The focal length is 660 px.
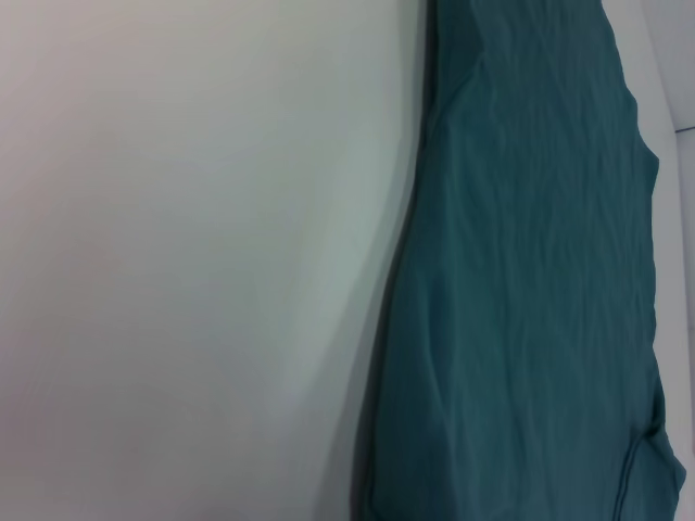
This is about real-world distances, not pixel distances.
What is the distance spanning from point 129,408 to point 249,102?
9.1 centimetres

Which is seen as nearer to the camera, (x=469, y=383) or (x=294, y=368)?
(x=294, y=368)

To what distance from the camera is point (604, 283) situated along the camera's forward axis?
52.9 centimetres

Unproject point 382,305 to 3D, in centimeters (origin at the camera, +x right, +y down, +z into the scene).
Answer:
(1.5, 1.4, 23.5)

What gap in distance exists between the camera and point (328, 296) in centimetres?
20.6

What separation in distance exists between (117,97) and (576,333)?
0.36m

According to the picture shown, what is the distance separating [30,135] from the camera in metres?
0.13

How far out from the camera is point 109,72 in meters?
0.15

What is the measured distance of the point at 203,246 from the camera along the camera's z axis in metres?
0.16

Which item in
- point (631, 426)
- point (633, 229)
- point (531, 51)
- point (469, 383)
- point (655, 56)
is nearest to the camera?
point (469, 383)

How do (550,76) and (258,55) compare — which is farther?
(550,76)

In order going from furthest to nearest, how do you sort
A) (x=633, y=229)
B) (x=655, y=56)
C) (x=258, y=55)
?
(x=655, y=56) → (x=633, y=229) → (x=258, y=55)

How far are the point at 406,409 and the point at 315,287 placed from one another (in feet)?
0.18

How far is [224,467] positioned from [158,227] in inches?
2.35

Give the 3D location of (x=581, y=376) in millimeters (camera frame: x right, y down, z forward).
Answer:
(157, 72, 433)

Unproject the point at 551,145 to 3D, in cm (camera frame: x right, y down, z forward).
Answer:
(14.2, -8.0, 44.8)

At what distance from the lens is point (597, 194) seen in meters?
0.55

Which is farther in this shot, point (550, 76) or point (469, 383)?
point (550, 76)

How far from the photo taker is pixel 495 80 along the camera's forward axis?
36.4cm

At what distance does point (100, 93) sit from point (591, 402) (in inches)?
15.56

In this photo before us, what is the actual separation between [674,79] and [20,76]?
115.9 centimetres

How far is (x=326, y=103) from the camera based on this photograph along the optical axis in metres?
0.22

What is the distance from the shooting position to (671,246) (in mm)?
938
